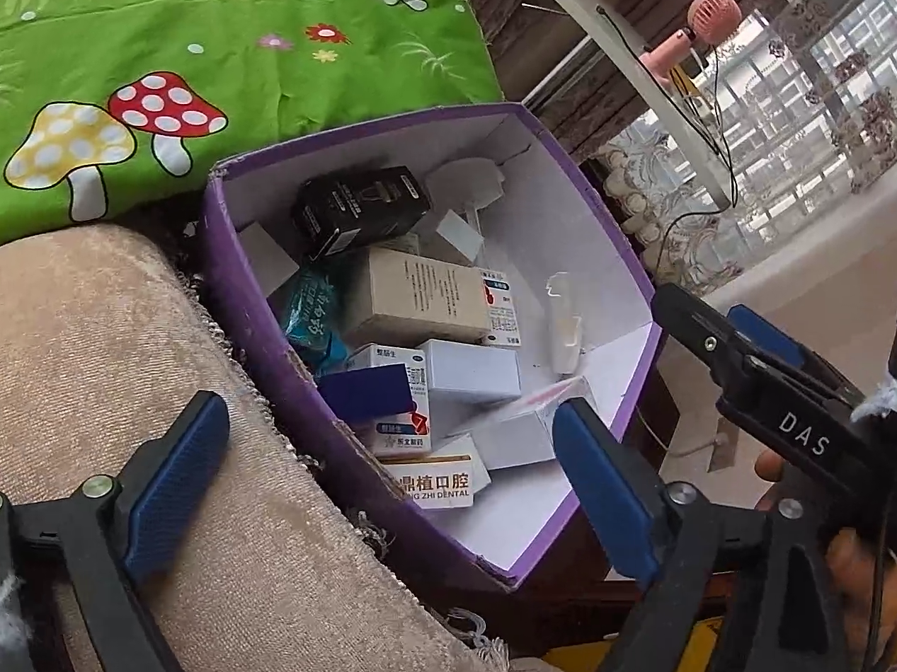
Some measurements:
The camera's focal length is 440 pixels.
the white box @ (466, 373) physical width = 0.042 meters
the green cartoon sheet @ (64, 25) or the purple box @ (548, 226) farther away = the purple box
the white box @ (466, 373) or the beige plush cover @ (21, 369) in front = the beige plush cover
